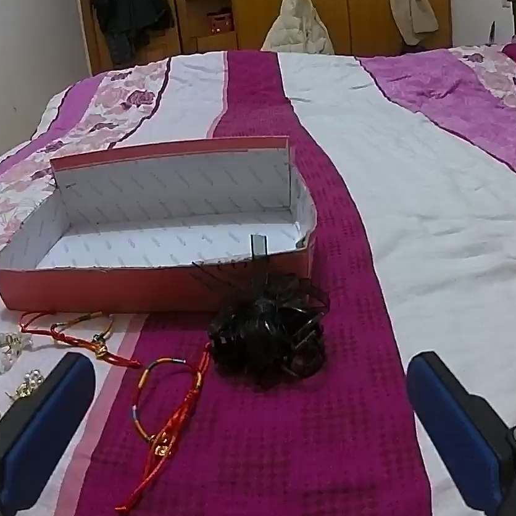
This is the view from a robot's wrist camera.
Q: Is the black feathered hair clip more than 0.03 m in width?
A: Yes.
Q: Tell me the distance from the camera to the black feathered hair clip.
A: 0.215 m, roughly.
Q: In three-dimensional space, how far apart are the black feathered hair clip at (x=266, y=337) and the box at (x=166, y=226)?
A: ~0.225 m
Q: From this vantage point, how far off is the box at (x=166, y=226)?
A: 0.404 m or so.
